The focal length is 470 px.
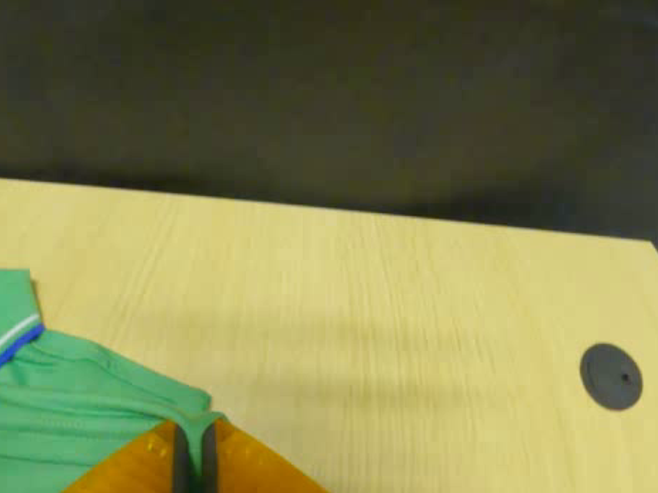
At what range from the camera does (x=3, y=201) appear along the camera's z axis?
0.874ft

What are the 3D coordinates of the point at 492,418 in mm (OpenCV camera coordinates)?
(87, 94, 203)

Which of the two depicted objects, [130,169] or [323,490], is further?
[130,169]

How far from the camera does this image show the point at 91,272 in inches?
9.19

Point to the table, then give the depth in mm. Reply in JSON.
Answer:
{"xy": [388, 330], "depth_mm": 240}

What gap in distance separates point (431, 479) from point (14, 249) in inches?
10.79

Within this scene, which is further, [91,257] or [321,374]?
[91,257]

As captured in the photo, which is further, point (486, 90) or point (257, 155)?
point (257, 155)

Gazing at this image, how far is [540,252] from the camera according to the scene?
31.8cm

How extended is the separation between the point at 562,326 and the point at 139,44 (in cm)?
32.4

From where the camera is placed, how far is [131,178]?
30.3 centimetres

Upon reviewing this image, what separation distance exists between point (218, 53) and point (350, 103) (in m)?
0.086

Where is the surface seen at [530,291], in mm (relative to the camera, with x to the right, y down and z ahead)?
(137, 34, 282)

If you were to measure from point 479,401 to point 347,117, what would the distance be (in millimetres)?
199

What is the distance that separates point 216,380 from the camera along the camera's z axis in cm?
19.7

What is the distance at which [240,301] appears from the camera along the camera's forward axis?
23.8 cm

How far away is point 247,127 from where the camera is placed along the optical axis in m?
0.278

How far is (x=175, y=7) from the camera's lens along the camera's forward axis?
214 mm
